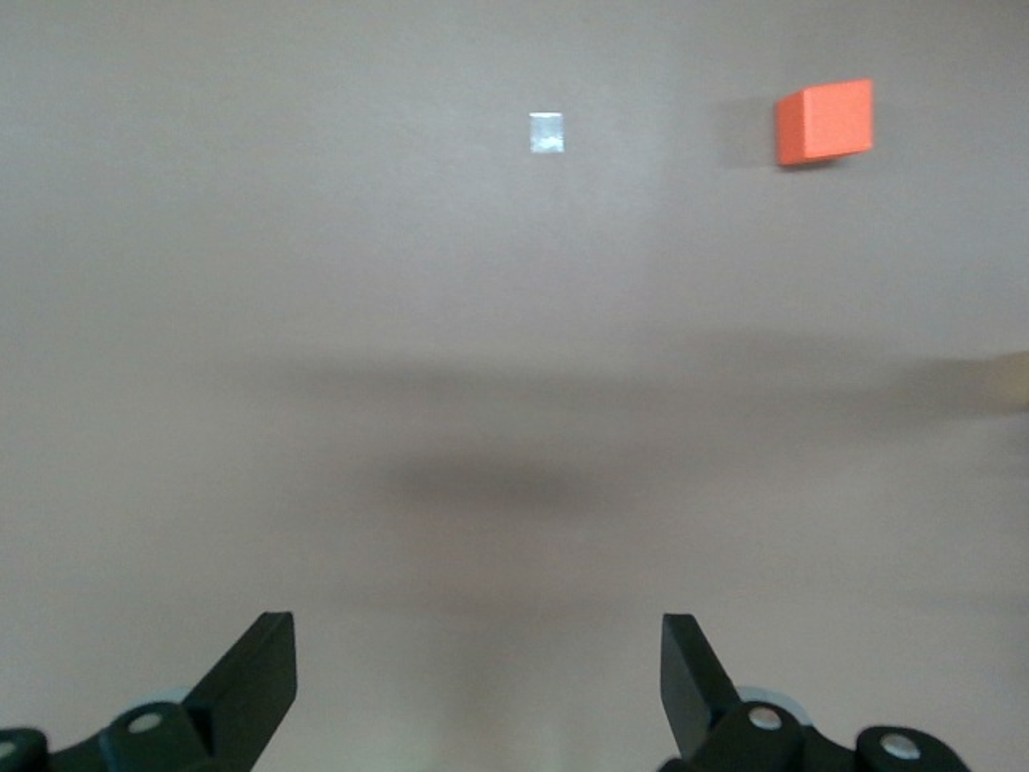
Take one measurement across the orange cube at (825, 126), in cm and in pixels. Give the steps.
Actual span ≈ 5.1 cm
Edges: (820, 86), (830, 158)
Apparent span = √((830 - 820)² + (158 - 86)²) = 73 px
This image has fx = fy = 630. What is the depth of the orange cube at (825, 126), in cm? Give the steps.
Depth = focal length × actual span / apparent span = 630 × 5.1 / 73 = 44.0 cm
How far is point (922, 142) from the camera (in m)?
0.502
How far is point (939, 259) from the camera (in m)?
0.525
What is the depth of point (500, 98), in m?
0.481
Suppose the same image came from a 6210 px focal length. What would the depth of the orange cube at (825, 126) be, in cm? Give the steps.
Depth = focal length × actual span / apparent span = 6210 × 5.1 / 73 = 433.8 cm
